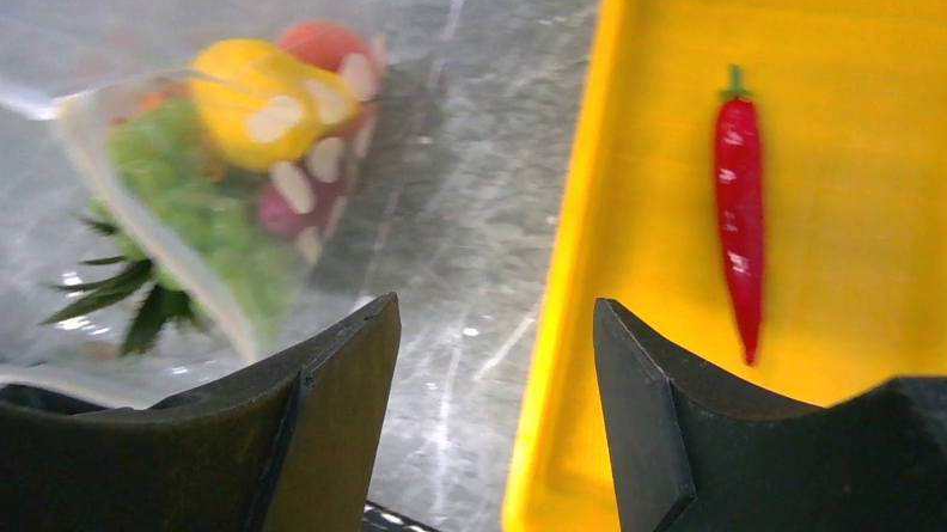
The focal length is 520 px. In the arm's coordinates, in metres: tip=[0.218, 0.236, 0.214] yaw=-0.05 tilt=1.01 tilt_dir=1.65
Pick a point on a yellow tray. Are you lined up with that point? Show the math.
Yellow tray: pixel (867, 41)
Spot straight below the gripper: (559, 308)
Error right in the picture ≈ 0.193 m
Error up in the picture ≈ 0.170 m
Picture right, in the arm's axes = (cos(yaw), sin(yaw)) = (cos(-0.05), sin(-0.05)) = (0.999, -0.050)
Picture up, in the arm's axes = (-sin(yaw), cos(yaw)) = (0.050, 0.999)
Move = error right × picture right + error up × picture up = 0.193 × (0.999, -0.050) + 0.170 × (0.050, 0.999) = (0.201, 0.160) m
Goal = tip + move = (0.218, 0.236) + (0.201, 0.160) = (0.419, 0.396) m
Length of the move = √(0.201² + 0.160²) = 0.257 m
Lined up (within 0.02 m)? 0.257 ≥ 0.02, so no
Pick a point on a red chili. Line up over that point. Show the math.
Red chili: pixel (737, 132)
Spot straight below the gripper: (559, 308)
Error right in the picture ≈ 0.105 m
Error up in the picture ≈ 0.104 m
Picture right, in the arm's axes = (cos(yaw), sin(yaw)) = (cos(-0.05), sin(-0.05)) = (0.999, -0.050)
Picture up, in the arm's axes = (-sin(yaw), cos(yaw)) = (0.050, 0.999)
Move = error right × picture right + error up × picture up = 0.105 × (0.999, -0.050) + 0.104 × (0.050, 0.999) = (0.110, 0.099) m
Goal = tip + move = (0.218, 0.236) + (0.110, 0.099) = (0.328, 0.335) m
Length of the move = √(0.110² + 0.099²) = 0.148 m
Lined up to begin with (within 0.02 m)? 0.148 ≥ 0.02, so no
